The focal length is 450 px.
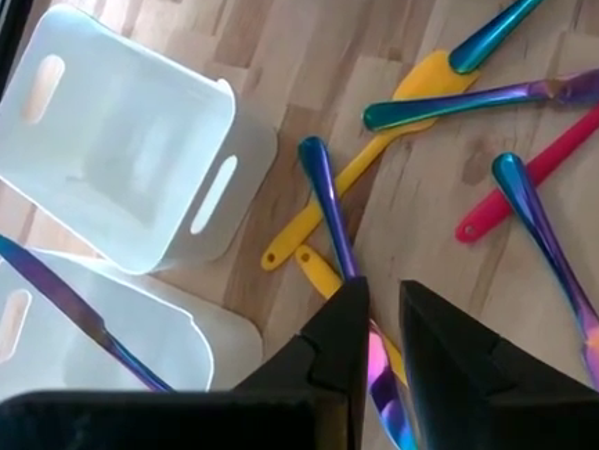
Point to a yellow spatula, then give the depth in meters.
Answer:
(368, 154), 0.319 meters

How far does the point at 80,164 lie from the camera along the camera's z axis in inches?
16.62

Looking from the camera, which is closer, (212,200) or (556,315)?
(556,315)

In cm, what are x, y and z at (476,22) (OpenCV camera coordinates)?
(12.4, -14.1, 30.3)

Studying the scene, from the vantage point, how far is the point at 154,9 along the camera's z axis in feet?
1.370

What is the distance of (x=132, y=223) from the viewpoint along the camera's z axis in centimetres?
39.0

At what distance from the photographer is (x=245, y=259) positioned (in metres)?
0.356

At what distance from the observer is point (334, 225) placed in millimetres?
318

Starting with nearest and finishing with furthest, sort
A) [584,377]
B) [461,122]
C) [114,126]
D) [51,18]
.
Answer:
[584,377], [461,122], [51,18], [114,126]

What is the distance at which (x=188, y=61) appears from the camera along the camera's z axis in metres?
0.397

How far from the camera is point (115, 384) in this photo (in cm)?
39.0

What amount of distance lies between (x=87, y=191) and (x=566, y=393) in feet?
1.379

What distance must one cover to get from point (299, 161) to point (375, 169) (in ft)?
0.199

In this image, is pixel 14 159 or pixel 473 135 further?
pixel 14 159

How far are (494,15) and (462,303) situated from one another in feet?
0.653

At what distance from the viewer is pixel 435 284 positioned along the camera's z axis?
0.297 m

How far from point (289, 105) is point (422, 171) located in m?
0.118

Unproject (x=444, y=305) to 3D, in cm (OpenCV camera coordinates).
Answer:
(2.9, 1.6, 8.6)

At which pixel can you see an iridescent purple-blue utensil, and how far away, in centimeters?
(324, 201), 32.2 centimeters
